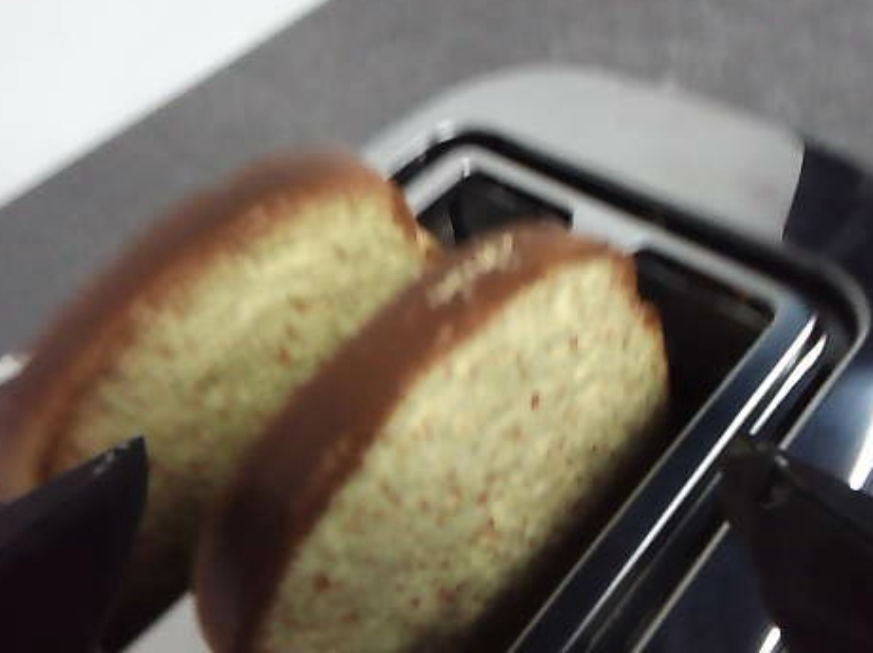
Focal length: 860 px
Would you say the bread located at column 423, row 479 is less than 3.3cm from the gripper's fingertips? (Y/N)
Y
